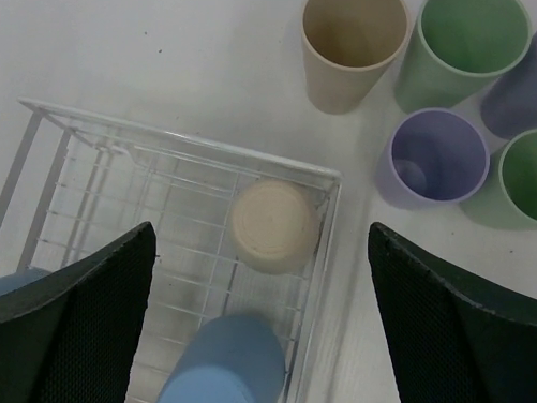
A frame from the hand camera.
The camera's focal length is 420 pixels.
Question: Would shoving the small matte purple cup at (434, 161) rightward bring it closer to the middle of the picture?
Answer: no

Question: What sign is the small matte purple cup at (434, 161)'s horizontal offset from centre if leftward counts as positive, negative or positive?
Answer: negative

